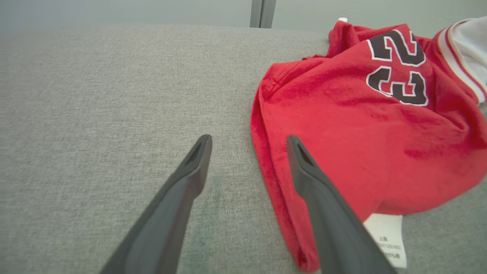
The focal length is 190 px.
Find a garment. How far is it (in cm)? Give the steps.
Pixel: (376, 102)
Edge pixels: (333, 29), (427, 209)
Apparent size = sqrt((427 - 333)^2 + (209 - 29)^2) = 203 px
Physical size: about 19.6 cm
Distance = focal length * physical size / apparent size = 190 * 19.6 / 203 = 18.3 cm
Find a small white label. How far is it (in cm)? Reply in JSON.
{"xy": [382, 225], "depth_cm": 12.0}
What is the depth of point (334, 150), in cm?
14.8
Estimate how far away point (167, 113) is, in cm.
16.3
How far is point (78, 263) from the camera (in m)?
0.093
